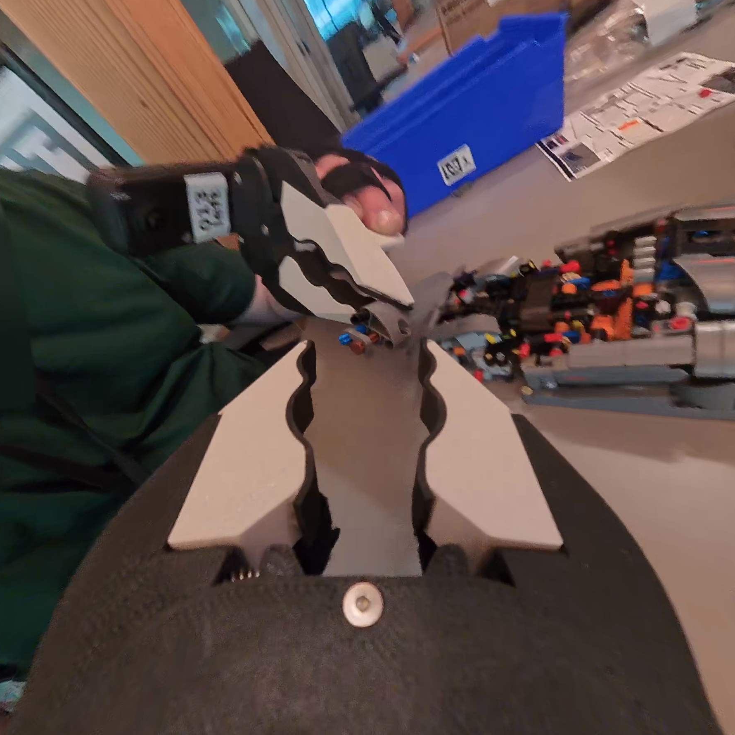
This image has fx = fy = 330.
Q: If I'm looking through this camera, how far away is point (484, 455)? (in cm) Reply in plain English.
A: The distance from the camera to point (484, 455) is 7.9 cm.
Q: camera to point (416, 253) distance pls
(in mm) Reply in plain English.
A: The range from the camera to point (416, 253) is 421 mm.
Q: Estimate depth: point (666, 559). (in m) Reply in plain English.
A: The distance from the camera to point (666, 559) is 0.144 m.
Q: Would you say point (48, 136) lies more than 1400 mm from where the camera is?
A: Nope.
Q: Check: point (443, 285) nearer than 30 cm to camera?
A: Yep.
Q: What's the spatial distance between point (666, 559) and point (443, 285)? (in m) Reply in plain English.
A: Point (443, 285) lies at a distance from point (666, 559) of about 0.169 m.
